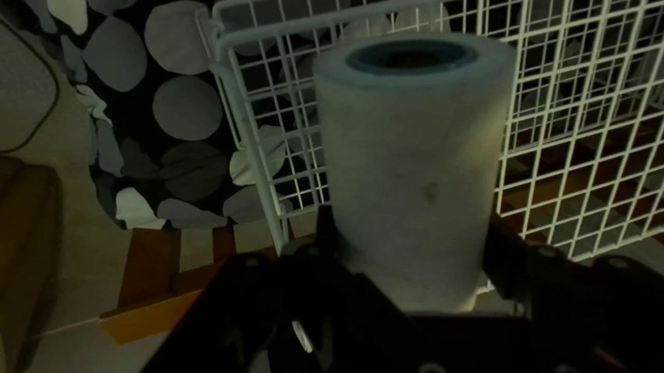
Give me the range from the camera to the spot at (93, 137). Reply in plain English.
Roughly 743 millimeters from the viewpoint.
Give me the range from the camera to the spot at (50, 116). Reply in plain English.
Roughly 1231 millimeters from the viewpoint.
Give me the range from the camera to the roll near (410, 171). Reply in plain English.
Roughly 111 millimeters from the viewpoint.
